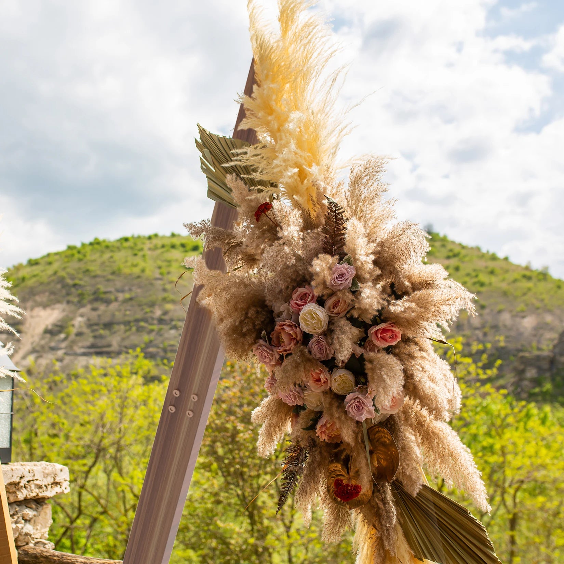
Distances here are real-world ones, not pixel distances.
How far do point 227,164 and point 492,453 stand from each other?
11.7 ft

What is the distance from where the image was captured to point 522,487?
3740 mm

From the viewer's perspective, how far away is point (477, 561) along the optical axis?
94 centimetres

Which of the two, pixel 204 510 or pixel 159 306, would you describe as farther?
pixel 159 306

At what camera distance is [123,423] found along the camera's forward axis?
4.45 metres

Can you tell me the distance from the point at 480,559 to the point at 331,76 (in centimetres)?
110

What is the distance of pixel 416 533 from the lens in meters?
0.96

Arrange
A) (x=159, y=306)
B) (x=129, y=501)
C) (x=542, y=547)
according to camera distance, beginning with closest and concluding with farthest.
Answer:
(x=542, y=547) < (x=129, y=501) < (x=159, y=306)

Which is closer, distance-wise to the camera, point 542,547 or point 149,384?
point 542,547

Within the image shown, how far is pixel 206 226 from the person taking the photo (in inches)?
43.2

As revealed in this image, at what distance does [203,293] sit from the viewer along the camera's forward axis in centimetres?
107

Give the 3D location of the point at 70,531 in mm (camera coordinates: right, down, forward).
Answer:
(-1965, 2314, 4250)

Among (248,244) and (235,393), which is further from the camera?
(235,393)

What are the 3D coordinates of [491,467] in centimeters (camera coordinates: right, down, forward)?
(168, 149, 368)

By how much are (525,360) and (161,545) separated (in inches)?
307

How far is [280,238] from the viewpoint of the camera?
1.02 metres

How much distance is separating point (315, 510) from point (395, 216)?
129 inches

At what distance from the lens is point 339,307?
2.97 ft

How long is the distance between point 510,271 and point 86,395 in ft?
24.3

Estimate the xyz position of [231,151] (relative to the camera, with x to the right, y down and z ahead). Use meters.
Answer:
(-0.13, -0.33, 1.15)

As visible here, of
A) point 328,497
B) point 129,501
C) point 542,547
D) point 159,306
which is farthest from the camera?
point 159,306

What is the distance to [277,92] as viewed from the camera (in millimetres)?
1062

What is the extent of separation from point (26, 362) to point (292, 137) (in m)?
8.93
